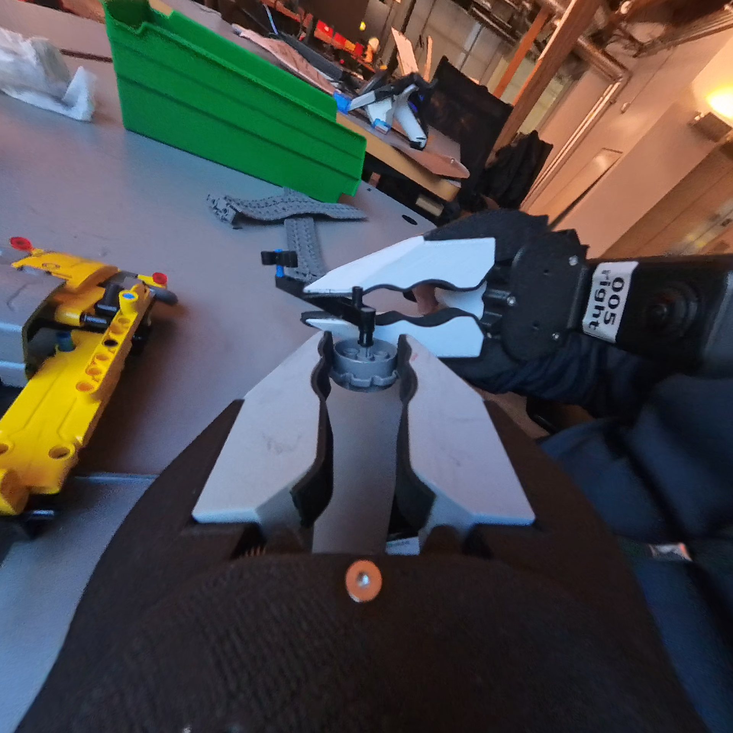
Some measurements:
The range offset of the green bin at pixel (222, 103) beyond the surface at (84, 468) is 21.5cm.
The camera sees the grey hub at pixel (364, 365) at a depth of 12.9cm.
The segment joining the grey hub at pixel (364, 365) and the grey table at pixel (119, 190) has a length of 31.1cm.
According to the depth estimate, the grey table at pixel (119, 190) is 27.7cm from the camera.
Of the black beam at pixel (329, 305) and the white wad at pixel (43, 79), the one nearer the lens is the black beam.
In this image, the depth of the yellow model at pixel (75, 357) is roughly 13.4cm.
